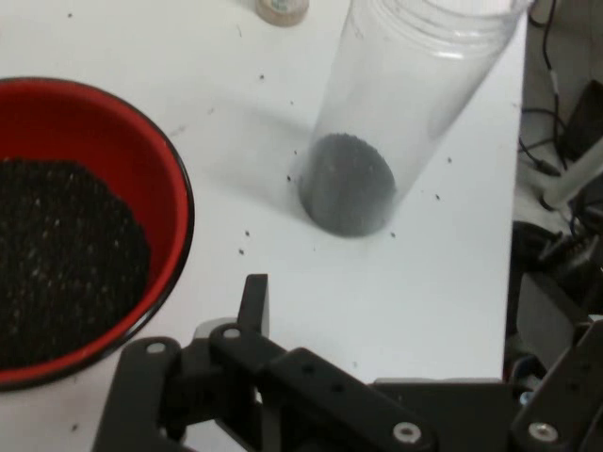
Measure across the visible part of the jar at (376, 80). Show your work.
Actual size ≈ 6.1 cm
Edge pixels: (336, 53), (448, 129)
Apparent size = √((448 − 336)² + (129 − 53)²) = 135 px
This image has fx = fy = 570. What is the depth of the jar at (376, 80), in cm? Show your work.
Distance from the camera = focal length × actual size ÷ apparent size = 570 × 6.1 ÷ 135 = 25.8 cm
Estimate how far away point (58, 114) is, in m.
0.30
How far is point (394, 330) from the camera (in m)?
0.33
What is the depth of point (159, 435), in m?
0.10
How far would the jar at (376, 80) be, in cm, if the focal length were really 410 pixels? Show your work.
Distance from the camera = focal length × actual size ÷ apparent size = 410 × 6.1 ÷ 135 = 18.5 cm
